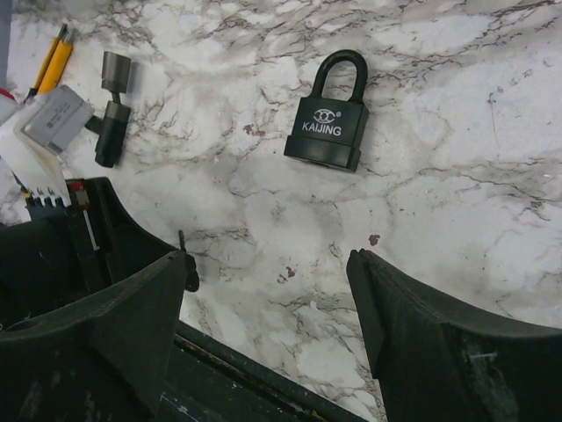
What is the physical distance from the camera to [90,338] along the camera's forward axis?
0.076 meters

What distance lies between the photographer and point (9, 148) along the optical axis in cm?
20.6

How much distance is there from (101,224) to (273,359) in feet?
0.609

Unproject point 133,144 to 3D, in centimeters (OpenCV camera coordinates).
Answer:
(-17.8, -8.1, 40.4)

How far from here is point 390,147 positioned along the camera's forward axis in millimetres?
255

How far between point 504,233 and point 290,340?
187mm

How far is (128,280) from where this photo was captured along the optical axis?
107 millimetres

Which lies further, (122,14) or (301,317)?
(122,14)

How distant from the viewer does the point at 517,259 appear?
0.710ft

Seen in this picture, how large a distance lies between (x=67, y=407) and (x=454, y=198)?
23.6 centimetres

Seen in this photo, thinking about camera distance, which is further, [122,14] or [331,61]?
[122,14]

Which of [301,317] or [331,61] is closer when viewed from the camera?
[331,61]

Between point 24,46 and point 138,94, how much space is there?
0.302 metres

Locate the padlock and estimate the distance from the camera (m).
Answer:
(329, 120), 0.251 m

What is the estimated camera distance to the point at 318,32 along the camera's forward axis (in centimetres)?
28.3

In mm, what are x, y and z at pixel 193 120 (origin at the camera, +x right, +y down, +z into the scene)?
(-93, -95, 354)

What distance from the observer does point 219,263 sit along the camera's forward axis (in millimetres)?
341

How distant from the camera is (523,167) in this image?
214 mm
